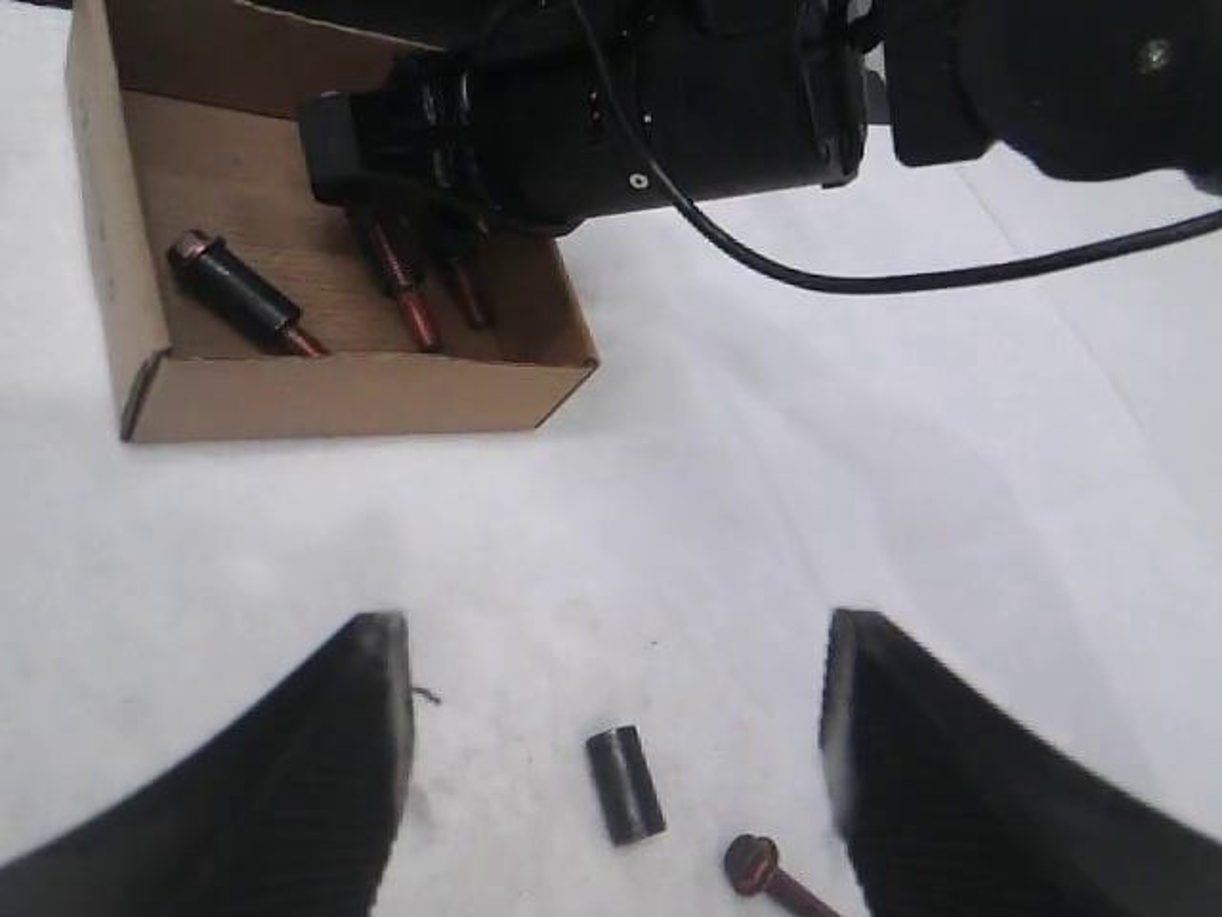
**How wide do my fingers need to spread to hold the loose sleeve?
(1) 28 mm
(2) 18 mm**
2

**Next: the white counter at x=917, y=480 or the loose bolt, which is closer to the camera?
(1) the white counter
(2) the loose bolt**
2

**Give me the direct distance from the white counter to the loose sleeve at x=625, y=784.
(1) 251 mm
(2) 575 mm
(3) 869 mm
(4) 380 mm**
1

